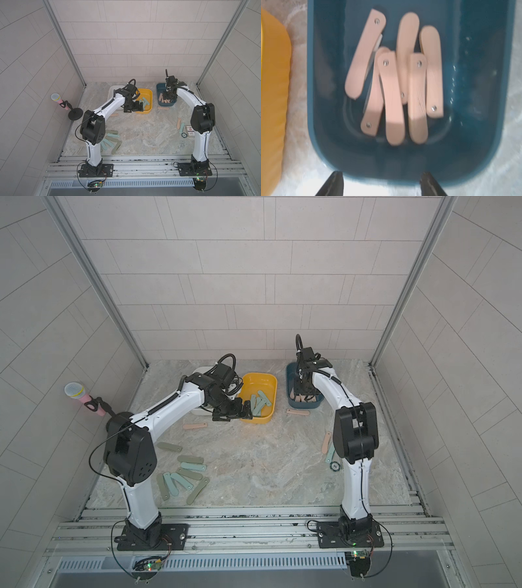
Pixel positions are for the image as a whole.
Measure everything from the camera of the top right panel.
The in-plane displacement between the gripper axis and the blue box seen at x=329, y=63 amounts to 54 millimeters to the left and 40 millimeters up.
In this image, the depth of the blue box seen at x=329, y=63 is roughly 157 millimeters.
